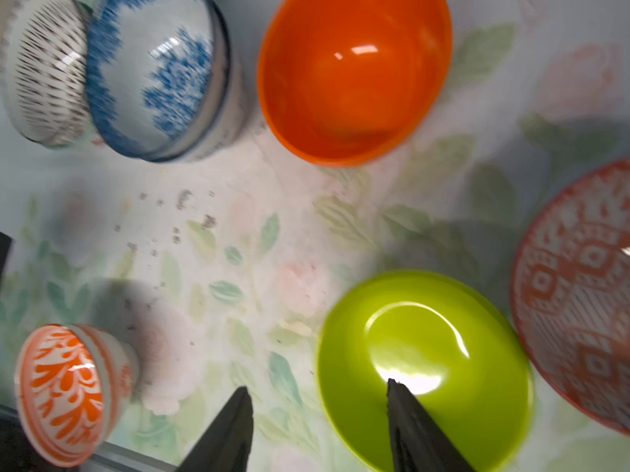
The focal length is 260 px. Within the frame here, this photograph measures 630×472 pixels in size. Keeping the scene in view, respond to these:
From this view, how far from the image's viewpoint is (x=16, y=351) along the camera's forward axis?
344mm

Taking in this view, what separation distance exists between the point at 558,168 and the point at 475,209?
0.05 metres

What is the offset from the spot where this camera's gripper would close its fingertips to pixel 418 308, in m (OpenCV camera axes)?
(0.073, -0.006, 0.093)

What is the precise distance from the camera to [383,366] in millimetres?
195

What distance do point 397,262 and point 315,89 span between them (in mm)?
137

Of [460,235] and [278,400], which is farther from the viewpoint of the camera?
[278,400]

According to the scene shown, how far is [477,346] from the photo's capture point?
0.17 m

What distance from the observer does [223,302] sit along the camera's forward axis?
0.812ft

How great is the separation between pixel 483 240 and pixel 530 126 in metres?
0.07

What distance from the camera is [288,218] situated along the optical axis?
0.754 feet

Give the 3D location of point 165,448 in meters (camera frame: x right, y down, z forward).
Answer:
(-0.153, 0.204, 0.264)

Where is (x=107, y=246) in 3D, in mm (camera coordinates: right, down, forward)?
(-233, 11, 296)

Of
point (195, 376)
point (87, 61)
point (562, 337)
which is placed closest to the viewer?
point (562, 337)

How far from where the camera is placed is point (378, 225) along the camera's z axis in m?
0.21

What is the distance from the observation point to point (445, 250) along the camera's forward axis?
191 millimetres

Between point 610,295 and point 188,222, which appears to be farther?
point 188,222

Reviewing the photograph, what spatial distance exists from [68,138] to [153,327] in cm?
17.8

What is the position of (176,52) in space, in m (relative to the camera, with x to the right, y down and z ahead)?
(-0.114, -0.140, 0.221)

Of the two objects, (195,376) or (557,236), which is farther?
(195,376)

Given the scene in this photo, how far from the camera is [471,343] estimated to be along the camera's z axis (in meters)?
0.17

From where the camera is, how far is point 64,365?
26.7cm

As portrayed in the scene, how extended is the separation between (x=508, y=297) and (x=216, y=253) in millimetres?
238

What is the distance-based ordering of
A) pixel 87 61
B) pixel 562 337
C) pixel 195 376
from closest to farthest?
pixel 562 337, pixel 87 61, pixel 195 376

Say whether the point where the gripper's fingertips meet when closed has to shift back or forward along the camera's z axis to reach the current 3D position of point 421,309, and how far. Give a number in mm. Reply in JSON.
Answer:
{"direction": "forward", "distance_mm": 92}

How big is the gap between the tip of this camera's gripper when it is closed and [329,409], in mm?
86

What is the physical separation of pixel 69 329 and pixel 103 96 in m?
0.18

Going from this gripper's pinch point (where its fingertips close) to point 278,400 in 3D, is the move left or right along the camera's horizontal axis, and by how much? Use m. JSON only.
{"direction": "left", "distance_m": 0.032}
